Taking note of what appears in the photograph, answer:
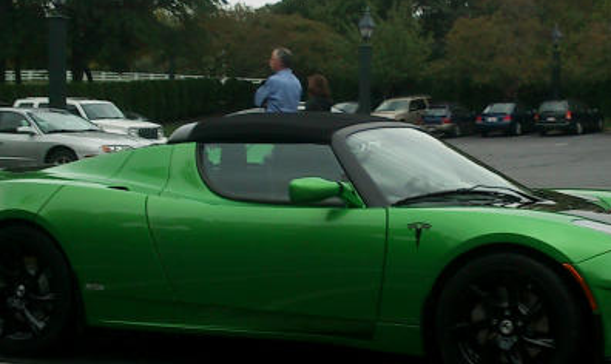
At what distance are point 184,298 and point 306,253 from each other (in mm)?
755

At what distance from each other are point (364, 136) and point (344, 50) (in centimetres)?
4969

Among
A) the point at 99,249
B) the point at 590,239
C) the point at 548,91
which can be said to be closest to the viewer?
the point at 590,239

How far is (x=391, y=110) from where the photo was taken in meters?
43.9

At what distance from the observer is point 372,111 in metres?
45.7

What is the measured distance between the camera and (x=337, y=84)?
5909 cm

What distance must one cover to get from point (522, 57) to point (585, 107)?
23.4ft

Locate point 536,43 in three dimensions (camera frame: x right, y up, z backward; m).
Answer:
(11.37, 6.81, -52.72)

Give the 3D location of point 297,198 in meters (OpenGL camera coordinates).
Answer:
(-0.04, -0.08, -5.15)

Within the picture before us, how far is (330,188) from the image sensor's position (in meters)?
5.13

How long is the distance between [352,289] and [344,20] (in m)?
62.5

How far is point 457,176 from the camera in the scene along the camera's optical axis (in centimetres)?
562

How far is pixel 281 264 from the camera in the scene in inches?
208

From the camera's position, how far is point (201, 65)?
193 ft

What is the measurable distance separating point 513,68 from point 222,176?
4667 centimetres

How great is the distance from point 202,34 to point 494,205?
46.3 m

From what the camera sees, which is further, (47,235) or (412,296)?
(47,235)

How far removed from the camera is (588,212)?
534 cm

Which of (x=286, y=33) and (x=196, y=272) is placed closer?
(x=196, y=272)

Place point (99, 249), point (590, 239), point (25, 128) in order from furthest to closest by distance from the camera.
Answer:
1. point (25, 128)
2. point (99, 249)
3. point (590, 239)

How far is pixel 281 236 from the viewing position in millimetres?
5293

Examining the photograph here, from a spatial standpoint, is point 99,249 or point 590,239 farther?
point 99,249

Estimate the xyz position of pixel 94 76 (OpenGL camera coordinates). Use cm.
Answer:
(-1339, 672, -6906)
